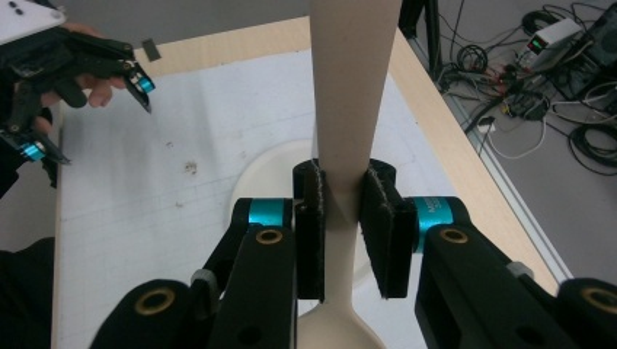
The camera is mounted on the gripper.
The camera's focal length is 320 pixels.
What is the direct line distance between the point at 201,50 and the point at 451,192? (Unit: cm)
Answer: 47 cm
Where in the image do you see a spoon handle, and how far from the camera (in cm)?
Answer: 349,87, 8 cm
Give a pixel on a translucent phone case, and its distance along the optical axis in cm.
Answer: This photo doesn't show any translucent phone case.
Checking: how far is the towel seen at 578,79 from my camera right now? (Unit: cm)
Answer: I can't find the towel in this picture.
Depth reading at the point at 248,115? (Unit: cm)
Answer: 47 cm
